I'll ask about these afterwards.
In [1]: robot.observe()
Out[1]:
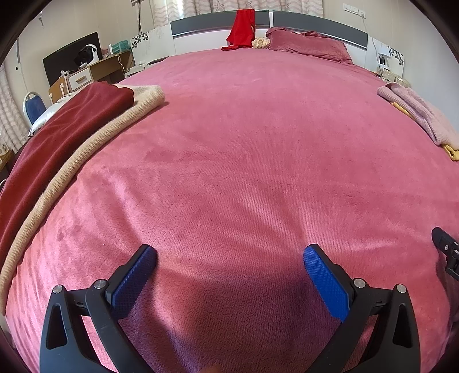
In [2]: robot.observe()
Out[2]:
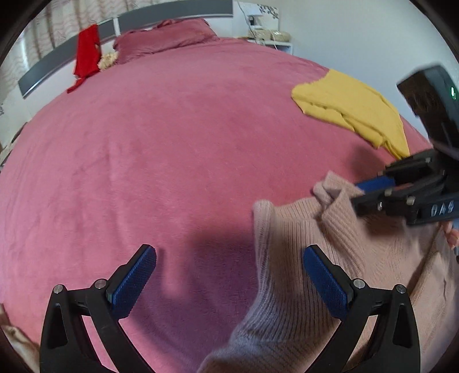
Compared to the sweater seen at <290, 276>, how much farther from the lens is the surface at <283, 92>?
17.3 centimeters behind.
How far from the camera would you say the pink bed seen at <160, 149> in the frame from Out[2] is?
That's 19.4 centimeters.
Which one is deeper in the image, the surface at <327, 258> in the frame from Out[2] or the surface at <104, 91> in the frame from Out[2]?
The surface at <104, 91> in the frame from Out[2] is more distant.
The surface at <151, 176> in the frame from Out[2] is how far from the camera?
Approximately 17.1 centimeters.
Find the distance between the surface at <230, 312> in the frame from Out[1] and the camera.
Roughly 7.2 centimeters.
